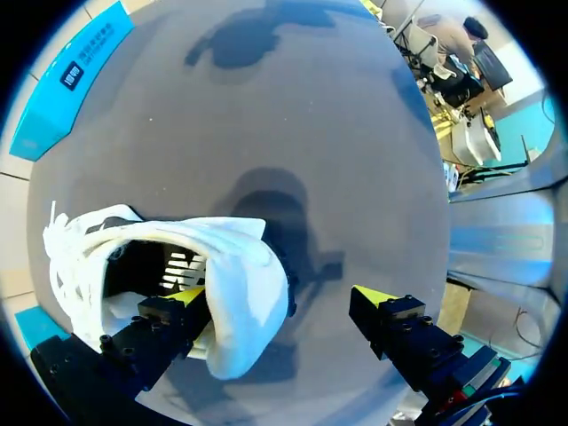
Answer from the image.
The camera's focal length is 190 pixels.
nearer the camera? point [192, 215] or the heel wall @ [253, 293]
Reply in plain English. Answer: From the camera's viewpoint, the closer of point [192, 215] and the heel wall @ [253, 293] is the heel wall @ [253, 293].
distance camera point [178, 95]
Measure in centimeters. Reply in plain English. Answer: The estimated depth of point [178, 95] from the camera is 17 centimeters.
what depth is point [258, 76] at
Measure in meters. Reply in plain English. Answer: The range from the camera to point [258, 76] is 0.18 meters.
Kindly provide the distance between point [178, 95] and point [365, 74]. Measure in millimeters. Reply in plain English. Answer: The real-world distance between point [178, 95] and point [365, 74] is approximately 252 millimeters.
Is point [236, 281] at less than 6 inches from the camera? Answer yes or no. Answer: yes
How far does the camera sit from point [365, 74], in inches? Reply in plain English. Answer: The range from the camera to point [365, 74] is 8 inches.
